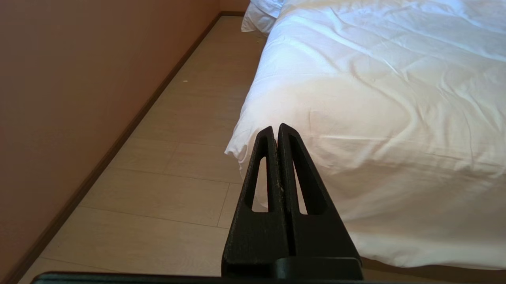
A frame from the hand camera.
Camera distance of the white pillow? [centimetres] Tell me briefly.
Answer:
125.9 centimetres from the camera.
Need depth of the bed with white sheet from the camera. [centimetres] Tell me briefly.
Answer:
Estimated at 44.3 centimetres.
